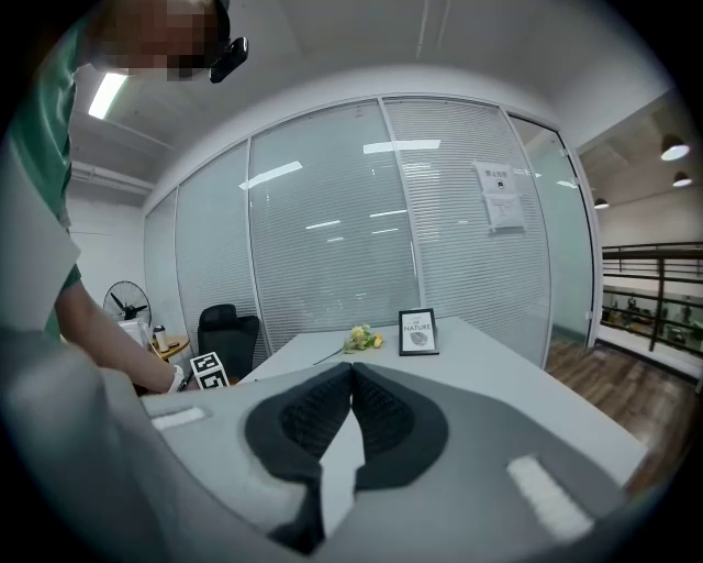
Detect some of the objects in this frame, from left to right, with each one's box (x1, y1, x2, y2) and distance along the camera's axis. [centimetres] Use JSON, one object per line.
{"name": "black office chair", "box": [198, 305, 259, 379], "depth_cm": 96.4}
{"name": "yellow flower bouquet", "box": [343, 324, 383, 354], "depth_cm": 71.8}

